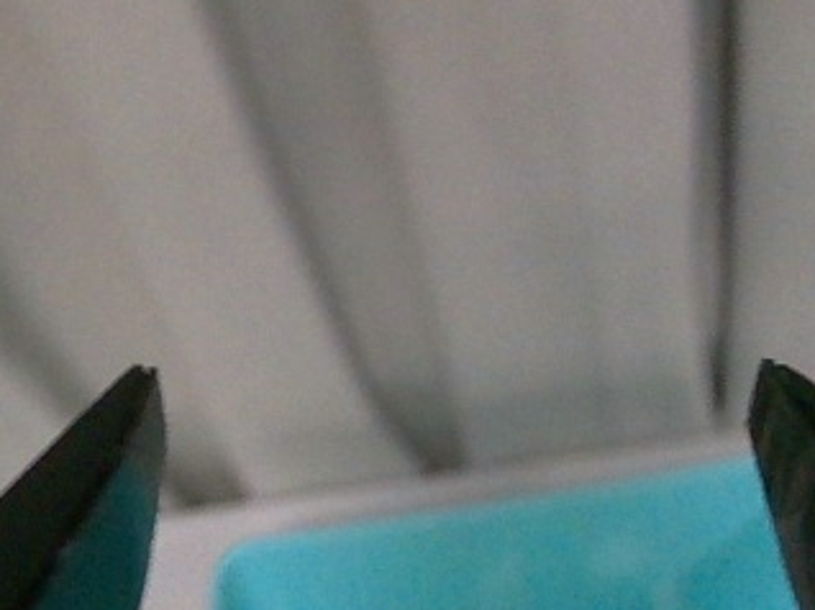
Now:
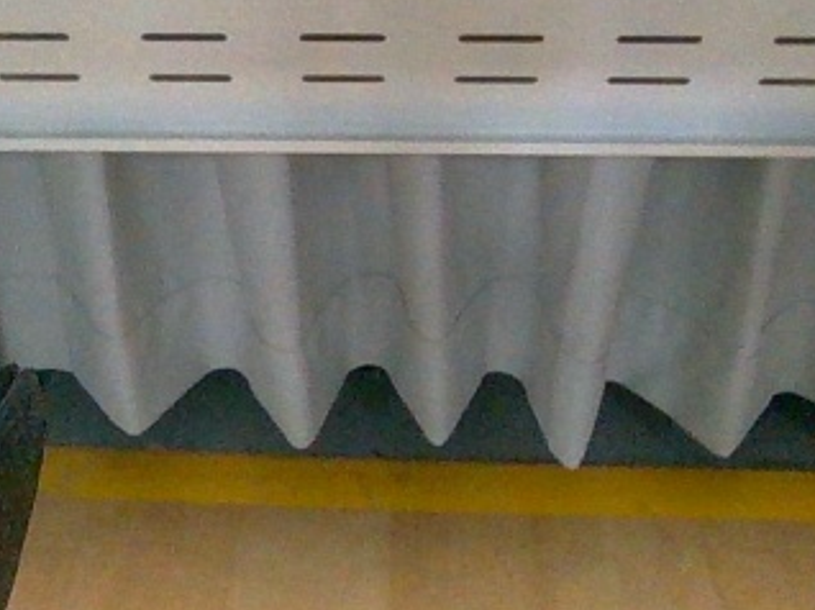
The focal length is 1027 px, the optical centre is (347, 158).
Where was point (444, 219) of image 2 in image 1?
hidden
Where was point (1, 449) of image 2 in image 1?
on the gripper
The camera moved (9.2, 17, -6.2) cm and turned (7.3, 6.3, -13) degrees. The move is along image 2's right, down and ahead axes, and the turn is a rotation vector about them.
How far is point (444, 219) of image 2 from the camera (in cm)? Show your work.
Same point in image 1: hidden, so can't triangulate
Depth ≈ 65.8 cm
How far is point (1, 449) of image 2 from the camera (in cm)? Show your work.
Same point in image 1: it moves with the camera, so can't triangulate
Depth ≈ 8.9 cm
